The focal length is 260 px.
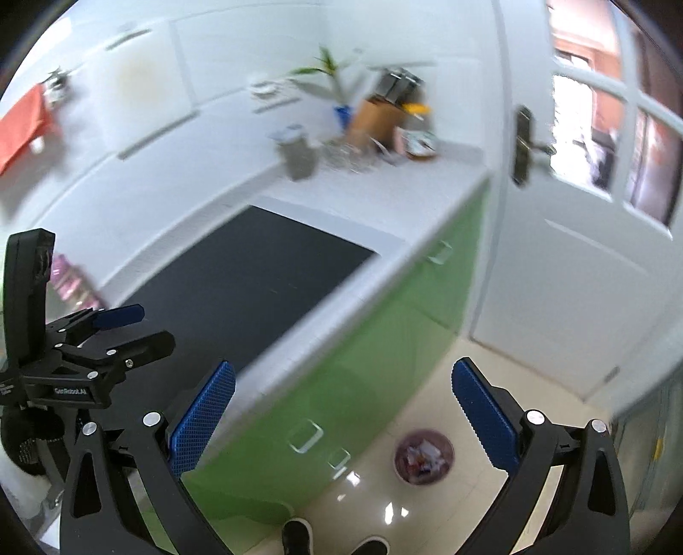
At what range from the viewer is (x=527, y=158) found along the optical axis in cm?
49.7

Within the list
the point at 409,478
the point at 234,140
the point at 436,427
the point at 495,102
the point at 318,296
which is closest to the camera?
the point at 318,296

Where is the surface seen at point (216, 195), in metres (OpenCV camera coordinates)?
(-0.359, -0.265, 0.645)

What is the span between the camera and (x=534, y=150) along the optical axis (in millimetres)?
472

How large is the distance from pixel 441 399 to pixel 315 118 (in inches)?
46.81

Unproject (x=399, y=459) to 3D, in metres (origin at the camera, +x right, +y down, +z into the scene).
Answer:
(0.200, 0.607, 0.781)

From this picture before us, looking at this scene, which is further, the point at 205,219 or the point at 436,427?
the point at 436,427

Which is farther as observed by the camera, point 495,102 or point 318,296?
point 495,102

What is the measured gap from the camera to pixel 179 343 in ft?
1.187

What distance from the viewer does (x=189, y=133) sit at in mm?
502

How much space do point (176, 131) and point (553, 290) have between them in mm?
1216

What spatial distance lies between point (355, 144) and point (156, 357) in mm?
703

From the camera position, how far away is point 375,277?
0.386 m

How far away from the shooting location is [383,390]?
25.84 inches

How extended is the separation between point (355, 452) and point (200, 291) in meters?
0.731

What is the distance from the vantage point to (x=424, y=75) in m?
0.542

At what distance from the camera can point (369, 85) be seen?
679mm
